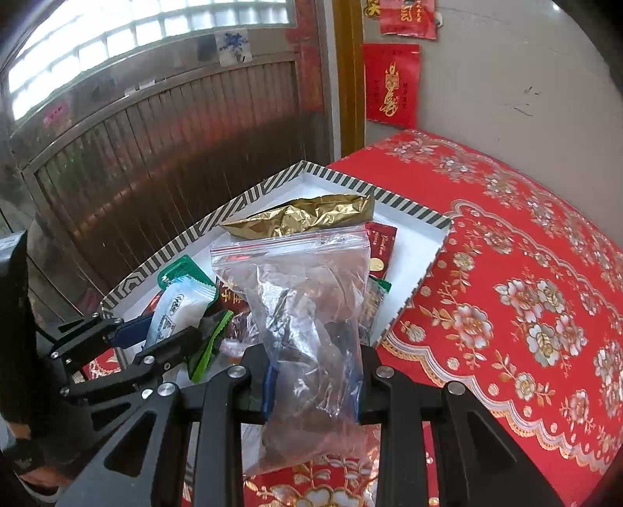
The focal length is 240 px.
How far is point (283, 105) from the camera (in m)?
0.485
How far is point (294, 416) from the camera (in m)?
0.078
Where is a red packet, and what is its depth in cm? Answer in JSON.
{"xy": [392, 66], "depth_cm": 45.7}
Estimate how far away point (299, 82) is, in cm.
47.4
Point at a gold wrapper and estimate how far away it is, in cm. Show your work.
Location: (338, 210)
Edge pixels: (223, 227), (374, 204)
Size in pixels = √((374 - 223)² + (227 - 204)²) = 153 px
Real size ≈ 16.6 cm
Distance = focal length × real size / size in pixels = 240 × 16.6 / 153 = 26.0 cm
